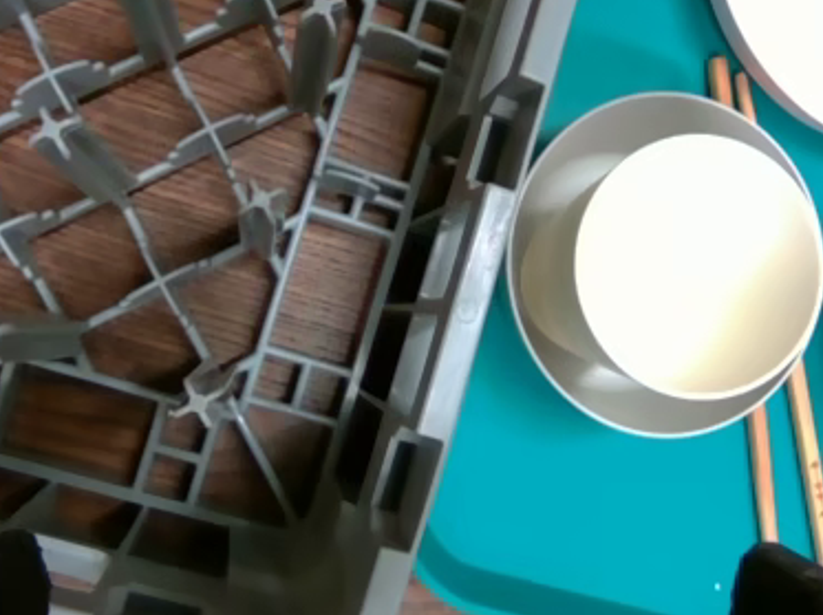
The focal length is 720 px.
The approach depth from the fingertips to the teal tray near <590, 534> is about six inches.
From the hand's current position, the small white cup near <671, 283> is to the right.
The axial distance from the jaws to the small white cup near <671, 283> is five inches.
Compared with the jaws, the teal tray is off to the right.
